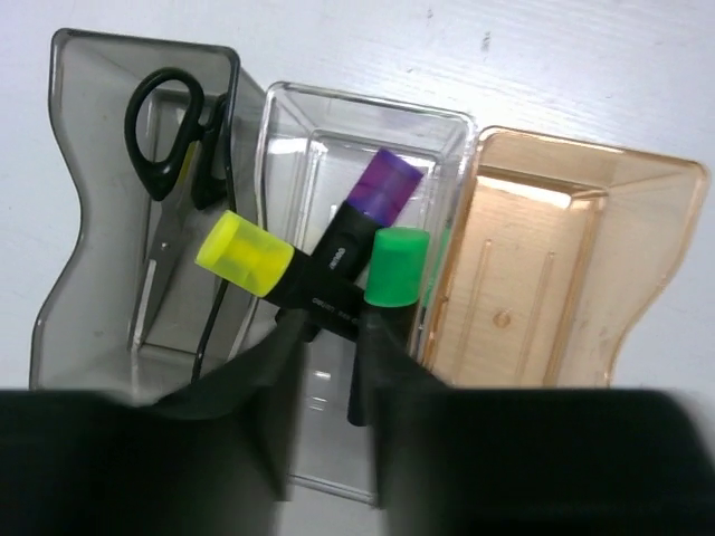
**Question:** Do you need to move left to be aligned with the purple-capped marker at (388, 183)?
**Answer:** No

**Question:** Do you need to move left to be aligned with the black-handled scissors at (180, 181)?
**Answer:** Yes

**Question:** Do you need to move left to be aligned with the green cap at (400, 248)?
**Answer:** No

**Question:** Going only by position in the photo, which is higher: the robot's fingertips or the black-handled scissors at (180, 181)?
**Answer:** The black-handled scissors at (180, 181)

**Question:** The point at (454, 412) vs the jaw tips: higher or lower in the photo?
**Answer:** Lower

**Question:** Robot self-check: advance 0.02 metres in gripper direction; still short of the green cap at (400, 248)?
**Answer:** Yes

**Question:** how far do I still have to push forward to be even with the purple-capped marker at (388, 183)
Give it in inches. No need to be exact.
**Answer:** 3 inches

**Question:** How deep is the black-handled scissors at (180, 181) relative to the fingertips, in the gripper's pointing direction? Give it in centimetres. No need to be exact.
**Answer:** 9 centimetres

